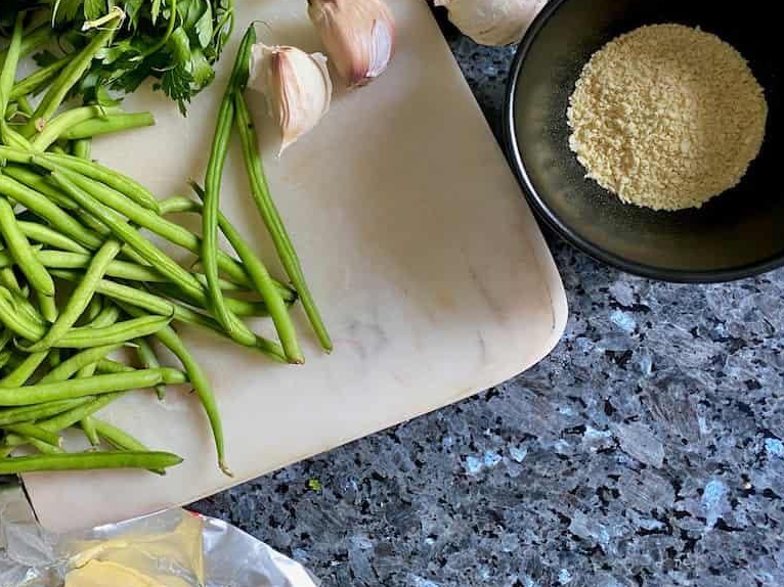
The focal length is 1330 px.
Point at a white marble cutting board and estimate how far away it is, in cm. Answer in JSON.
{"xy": [358, 244], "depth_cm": 48.0}
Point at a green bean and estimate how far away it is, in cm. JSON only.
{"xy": [214, 189], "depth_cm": 47.0}
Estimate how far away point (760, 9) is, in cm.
45.2
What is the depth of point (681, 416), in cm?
47.9
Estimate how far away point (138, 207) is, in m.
0.47
